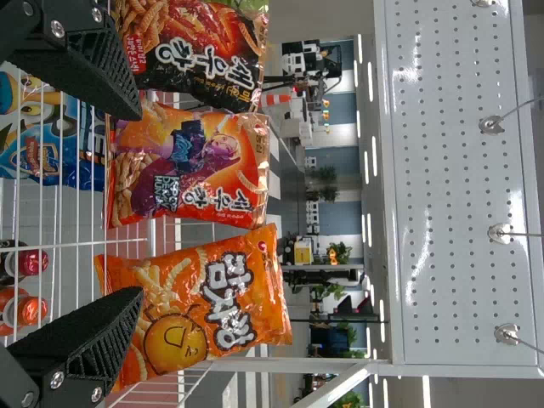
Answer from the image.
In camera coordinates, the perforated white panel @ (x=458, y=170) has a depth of 17.9 in.
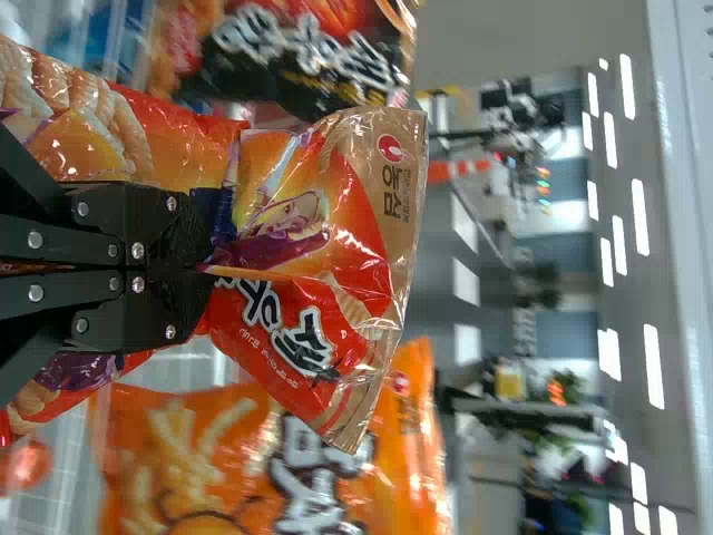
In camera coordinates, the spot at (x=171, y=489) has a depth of 10.5 in.
